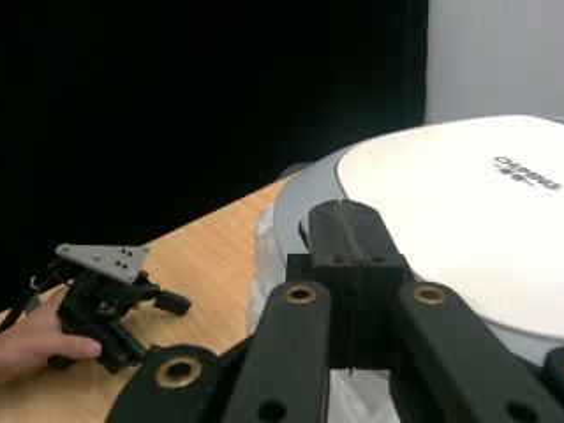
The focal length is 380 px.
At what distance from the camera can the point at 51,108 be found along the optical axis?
3.450 feet

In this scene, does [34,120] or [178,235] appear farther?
[34,120]

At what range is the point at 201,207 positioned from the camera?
1.483 meters

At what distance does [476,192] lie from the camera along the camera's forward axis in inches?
6.31

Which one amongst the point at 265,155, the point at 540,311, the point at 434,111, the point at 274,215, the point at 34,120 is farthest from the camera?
the point at 434,111

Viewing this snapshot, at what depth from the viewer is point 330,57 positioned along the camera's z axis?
1494 mm

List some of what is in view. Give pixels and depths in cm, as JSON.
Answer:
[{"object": "lid", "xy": [517, 219], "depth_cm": 14.1}]

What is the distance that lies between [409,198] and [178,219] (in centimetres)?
134.0

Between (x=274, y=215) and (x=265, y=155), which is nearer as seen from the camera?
(x=274, y=215)

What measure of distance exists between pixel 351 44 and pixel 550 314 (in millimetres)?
1567

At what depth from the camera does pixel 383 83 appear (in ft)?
5.081

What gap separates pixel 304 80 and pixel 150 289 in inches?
48.04

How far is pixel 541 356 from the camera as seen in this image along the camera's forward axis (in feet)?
0.308

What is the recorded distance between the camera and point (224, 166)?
1.462 metres

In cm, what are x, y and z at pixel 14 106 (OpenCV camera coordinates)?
(-66.9, -26.4, 100.6)

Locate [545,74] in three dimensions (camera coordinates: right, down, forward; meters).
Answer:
(1.030, -0.534, 1.419)

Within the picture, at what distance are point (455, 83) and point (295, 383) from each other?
1943 millimetres

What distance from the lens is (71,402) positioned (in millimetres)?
403
